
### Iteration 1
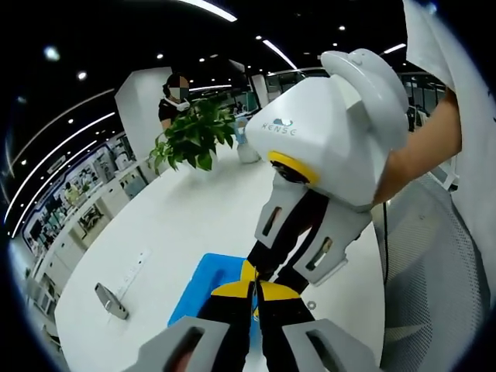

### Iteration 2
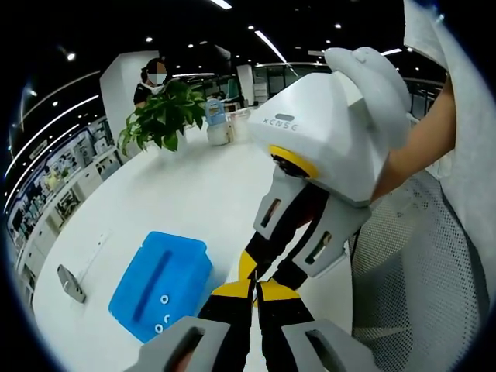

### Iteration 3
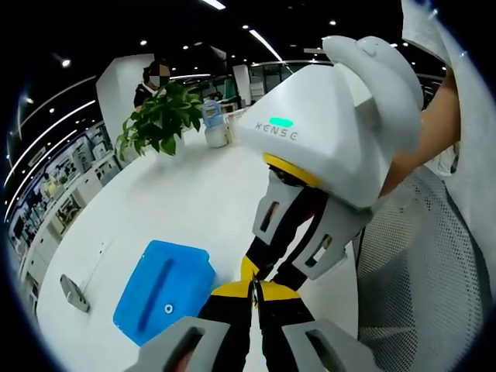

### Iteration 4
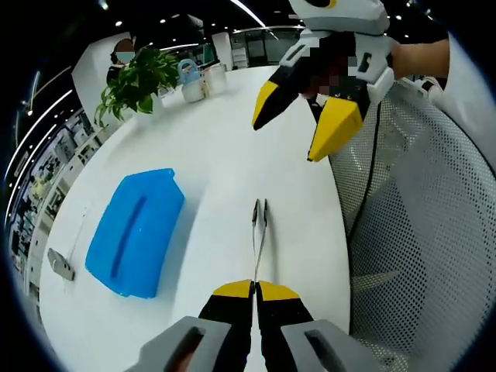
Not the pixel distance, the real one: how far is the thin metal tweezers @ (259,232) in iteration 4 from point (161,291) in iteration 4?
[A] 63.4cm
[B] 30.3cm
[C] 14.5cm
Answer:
C
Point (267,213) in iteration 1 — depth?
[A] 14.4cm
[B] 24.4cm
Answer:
A
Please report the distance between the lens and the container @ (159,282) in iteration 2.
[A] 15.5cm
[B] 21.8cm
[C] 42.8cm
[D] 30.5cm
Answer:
B
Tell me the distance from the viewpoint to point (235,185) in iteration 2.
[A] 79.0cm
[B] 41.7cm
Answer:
B
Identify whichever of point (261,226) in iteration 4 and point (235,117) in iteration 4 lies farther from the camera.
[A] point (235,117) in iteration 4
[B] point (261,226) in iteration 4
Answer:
A
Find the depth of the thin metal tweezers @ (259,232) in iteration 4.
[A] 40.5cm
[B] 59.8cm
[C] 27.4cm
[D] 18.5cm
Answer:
D
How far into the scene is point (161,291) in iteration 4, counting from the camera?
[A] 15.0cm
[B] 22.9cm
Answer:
A
